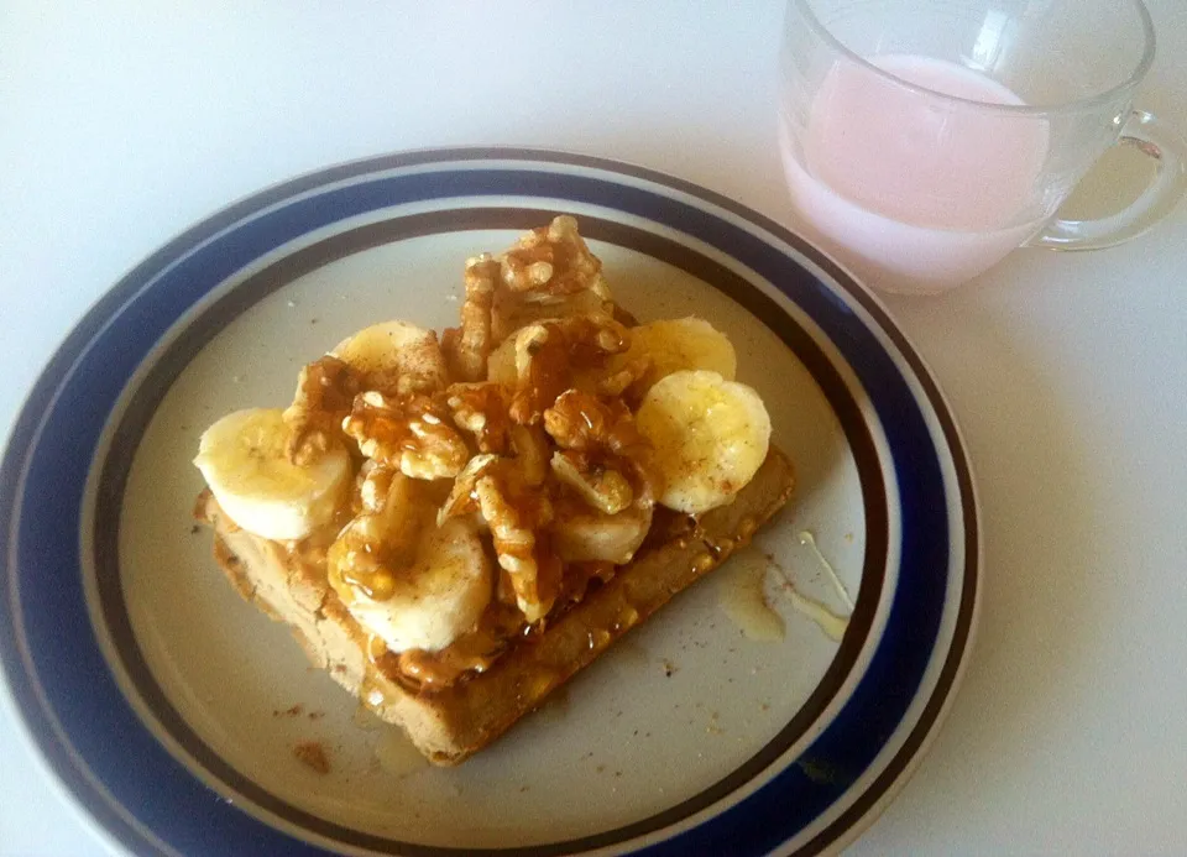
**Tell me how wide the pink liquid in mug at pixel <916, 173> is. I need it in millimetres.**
68 millimetres

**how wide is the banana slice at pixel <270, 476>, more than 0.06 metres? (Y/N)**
N

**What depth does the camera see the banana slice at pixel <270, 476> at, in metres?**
0.248 metres

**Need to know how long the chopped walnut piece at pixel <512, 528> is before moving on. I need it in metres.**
0.034 metres

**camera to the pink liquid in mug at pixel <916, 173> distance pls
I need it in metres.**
0.297 metres

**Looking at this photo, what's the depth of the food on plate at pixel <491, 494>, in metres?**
0.234 metres

